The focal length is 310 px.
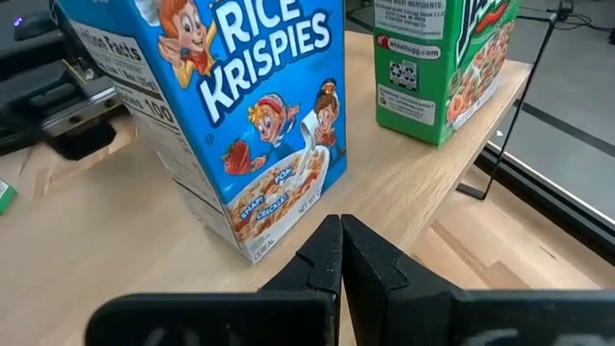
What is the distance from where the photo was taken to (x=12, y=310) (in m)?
0.139

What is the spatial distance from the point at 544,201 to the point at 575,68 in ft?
7.258

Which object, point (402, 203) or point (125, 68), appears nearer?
point (125, 68)

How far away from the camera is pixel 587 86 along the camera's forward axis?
1744 mm

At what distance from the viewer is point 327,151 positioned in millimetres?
144

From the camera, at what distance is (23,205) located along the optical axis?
0.418 m

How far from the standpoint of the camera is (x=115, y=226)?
0.546 ft

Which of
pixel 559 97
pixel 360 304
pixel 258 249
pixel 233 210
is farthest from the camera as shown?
pixel 559 97

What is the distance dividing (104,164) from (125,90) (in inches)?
5.53

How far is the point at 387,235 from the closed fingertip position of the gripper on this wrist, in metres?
0.040

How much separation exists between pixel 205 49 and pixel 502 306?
8.3 cm

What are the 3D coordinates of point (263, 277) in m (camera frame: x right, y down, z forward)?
(-0.021, 0.045, 0.134)

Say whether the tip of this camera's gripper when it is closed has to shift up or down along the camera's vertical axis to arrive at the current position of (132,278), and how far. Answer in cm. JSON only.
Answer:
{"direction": "down", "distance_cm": 3.0}

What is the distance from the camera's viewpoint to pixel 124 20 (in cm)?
6.9

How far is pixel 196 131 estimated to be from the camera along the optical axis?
0.296ft

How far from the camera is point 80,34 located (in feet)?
0.283

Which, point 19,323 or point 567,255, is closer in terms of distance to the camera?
point 19,323

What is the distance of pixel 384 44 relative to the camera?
0.153 meters

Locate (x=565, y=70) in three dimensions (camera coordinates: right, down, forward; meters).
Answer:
(1.541, -0.627, 1.889)

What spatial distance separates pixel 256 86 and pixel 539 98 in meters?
2.113

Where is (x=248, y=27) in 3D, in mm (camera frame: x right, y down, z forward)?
(-18, -42, 89)

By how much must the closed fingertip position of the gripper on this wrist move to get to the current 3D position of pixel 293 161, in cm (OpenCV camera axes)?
(-1.8, -2.3, 1.9)

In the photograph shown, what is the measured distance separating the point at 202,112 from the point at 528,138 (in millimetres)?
1811

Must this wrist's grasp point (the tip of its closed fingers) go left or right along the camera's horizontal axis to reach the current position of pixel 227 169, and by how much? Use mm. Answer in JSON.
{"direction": "left", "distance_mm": 39}

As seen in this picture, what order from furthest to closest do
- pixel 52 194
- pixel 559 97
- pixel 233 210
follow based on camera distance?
pixel 559 97
pixel 52 194
pixel 233 210

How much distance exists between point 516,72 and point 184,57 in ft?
0.738
